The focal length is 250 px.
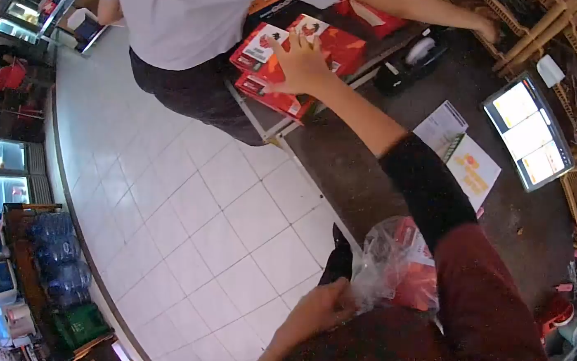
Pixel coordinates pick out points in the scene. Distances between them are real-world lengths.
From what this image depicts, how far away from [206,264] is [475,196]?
1477mm

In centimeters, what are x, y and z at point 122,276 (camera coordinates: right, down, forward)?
(-141.1, 75.6, 167.1)

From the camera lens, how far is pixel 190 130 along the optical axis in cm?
155.4

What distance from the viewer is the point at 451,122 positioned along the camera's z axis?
0.46m

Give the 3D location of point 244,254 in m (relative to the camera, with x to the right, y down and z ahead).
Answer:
(-0.259, 0.428, 1.418)

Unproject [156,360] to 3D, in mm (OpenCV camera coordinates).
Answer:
(-1197, 1524, 1560)

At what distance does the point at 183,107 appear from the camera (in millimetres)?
688

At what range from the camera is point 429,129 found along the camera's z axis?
47.7cm

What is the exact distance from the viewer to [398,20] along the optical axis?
1.463 ft

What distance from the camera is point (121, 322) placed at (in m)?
1.66

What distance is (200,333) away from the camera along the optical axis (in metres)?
1.42

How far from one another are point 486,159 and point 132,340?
2.62 m

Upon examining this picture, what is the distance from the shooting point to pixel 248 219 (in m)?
1.43

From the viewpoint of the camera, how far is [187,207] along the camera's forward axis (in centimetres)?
153.5
